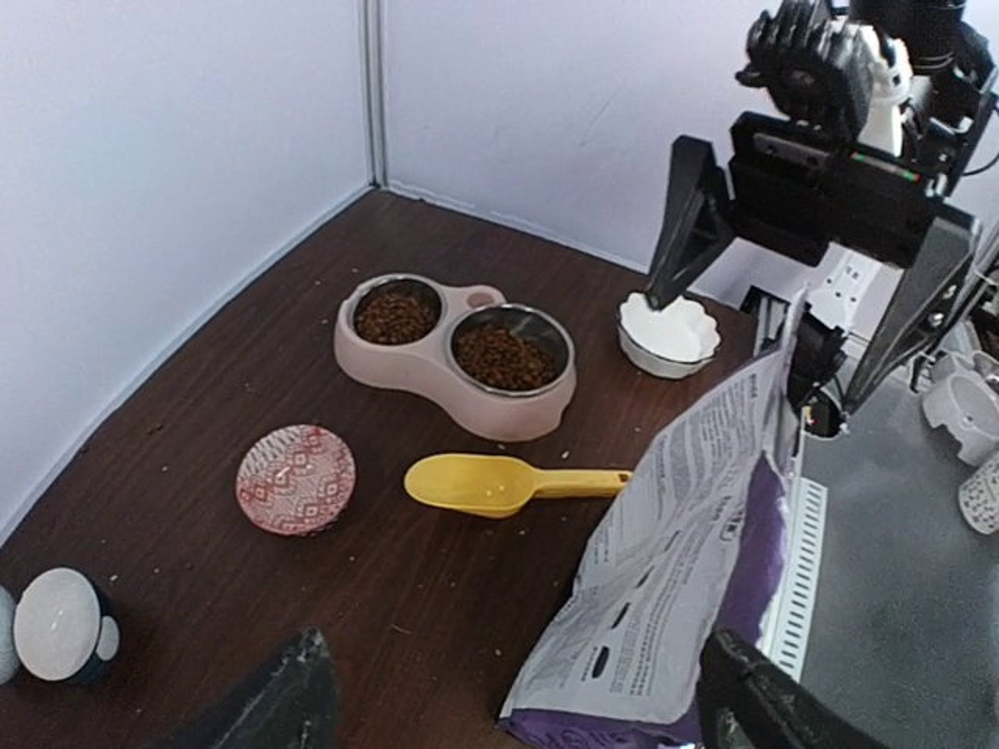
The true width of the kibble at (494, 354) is 11.1 centimeters.
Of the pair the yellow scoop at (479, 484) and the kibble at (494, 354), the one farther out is the kibble.
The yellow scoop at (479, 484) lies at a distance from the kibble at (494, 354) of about 14.7 centimeters.
